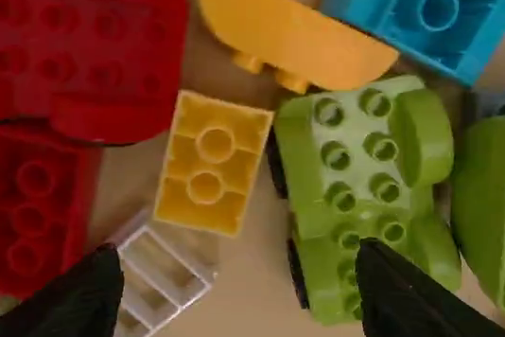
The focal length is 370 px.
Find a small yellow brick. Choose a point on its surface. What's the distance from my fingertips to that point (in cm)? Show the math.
Where the fingertips would meet: pixel (240, 260), depth ≈ 9.5 cm
Small yellow brick: pixel (214, 163), depth ≈ 12.7 cm
Ahead = object depth − fingertip depth = 12.7 − 9.5 = 3.2 cm
Right of the fingertips ≈ -0.9 cm
Down from the fingertips ≈ -2.2 cm
Straight-line distance = √(ahead² + right² + down²) = √(3.2² + (-0.9)² + (-2.2)²) = 4.0 cm
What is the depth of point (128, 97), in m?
0.121
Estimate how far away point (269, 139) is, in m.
0.139
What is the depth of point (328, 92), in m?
0.125
